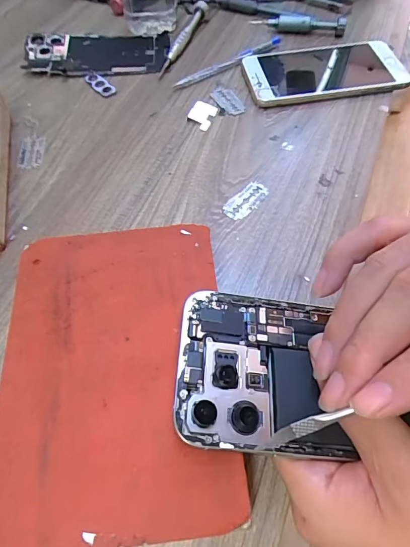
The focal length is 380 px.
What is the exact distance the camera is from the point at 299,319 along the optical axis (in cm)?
20.5

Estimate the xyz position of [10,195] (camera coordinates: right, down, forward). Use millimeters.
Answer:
(-158, -63, 307)

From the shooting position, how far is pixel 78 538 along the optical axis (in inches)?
6.09

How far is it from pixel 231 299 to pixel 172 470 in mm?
87

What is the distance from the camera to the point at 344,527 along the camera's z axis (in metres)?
0.152

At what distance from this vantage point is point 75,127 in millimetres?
353

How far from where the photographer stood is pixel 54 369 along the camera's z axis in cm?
19.2

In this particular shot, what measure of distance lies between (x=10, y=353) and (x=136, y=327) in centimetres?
6.6

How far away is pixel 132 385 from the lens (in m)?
0.186

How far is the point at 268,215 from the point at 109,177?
5.41 inches

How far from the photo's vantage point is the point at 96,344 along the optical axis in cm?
19.8

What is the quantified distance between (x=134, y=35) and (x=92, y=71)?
0.087 m

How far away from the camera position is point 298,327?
0.661 ft

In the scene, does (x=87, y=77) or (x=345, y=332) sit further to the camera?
(x=87, y=77)

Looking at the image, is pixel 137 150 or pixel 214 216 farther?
pixel 137 150

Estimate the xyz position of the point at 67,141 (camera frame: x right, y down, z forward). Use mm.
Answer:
(-125, -120, 343)

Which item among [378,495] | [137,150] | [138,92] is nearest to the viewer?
[378,495]

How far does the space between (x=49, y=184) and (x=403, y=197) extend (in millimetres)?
1226

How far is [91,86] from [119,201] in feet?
0.524

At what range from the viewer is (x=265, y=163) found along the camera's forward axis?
1.048ft

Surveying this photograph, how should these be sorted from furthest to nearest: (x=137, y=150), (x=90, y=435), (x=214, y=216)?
(x=137, y=150), (x=214, y=216), (x=90, y=435)

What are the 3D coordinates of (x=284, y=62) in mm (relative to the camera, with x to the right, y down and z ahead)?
(85, -227, 404)
